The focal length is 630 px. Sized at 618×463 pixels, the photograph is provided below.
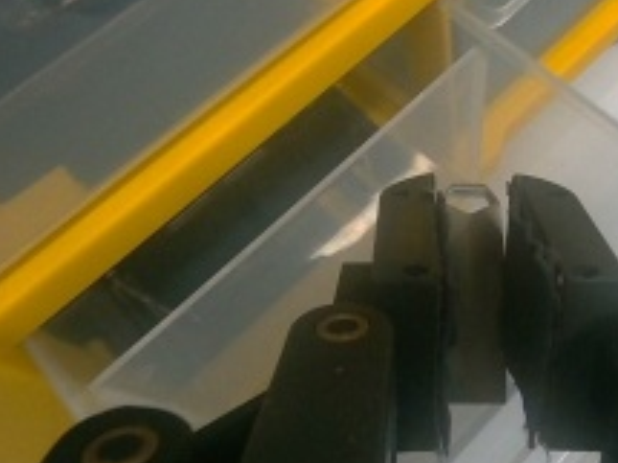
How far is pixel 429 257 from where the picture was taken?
0.265 feet

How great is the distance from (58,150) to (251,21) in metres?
0.039

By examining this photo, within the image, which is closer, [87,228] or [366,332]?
[366,332]

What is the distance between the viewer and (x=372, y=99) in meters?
0.228

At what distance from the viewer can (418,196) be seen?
0.097 meters

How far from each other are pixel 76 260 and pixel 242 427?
64mm

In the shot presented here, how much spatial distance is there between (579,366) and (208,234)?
18.7 centimetres

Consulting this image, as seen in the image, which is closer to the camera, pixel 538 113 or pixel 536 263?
pixel 536 263

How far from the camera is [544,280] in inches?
2.96

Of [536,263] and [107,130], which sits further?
[107,130]

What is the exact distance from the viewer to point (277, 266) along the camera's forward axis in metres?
0.143

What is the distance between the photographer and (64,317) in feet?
0.488

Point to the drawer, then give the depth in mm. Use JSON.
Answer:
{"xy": [610, 168], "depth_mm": 130}

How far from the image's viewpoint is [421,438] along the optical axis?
0.262 feet

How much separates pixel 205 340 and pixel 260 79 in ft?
0.190

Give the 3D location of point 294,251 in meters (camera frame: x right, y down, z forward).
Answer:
(-0.003, 0.004, 0.144)

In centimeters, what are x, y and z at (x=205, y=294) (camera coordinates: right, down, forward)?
(-2.0, 1.3, 13.3)

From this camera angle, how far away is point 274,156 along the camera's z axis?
0.252 meters
